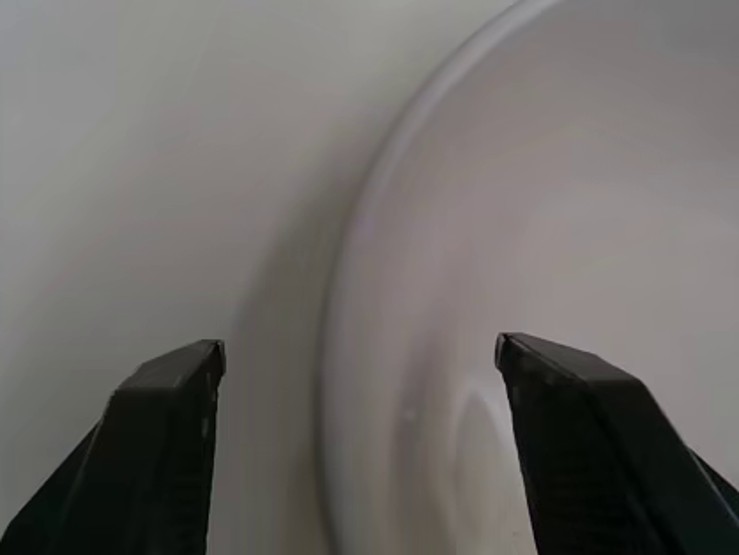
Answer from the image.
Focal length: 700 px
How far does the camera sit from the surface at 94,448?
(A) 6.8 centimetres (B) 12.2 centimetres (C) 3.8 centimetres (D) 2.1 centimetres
A
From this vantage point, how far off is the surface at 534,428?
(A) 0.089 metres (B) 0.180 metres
A
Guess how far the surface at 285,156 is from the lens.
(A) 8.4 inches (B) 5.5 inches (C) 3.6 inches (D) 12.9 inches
B
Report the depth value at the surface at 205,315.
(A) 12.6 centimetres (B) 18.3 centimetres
A
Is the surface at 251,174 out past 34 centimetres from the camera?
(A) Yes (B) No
B
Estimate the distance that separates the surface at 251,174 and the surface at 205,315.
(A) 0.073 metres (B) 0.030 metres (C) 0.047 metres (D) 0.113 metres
B
